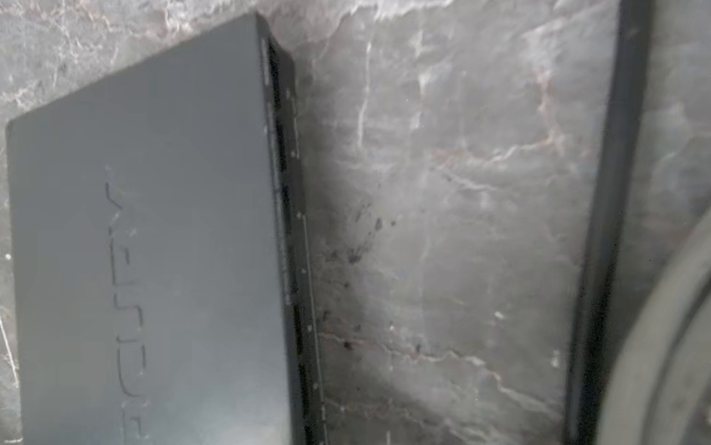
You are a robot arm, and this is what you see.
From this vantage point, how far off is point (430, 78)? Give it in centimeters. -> 12.4 centimeters
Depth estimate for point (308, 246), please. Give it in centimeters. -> 13.0 centimeters
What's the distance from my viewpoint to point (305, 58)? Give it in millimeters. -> 139 millimeters
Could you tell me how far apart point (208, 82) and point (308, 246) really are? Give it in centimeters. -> 4.8 centimeters
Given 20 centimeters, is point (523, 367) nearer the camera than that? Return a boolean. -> true
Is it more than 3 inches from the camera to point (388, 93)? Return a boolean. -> true
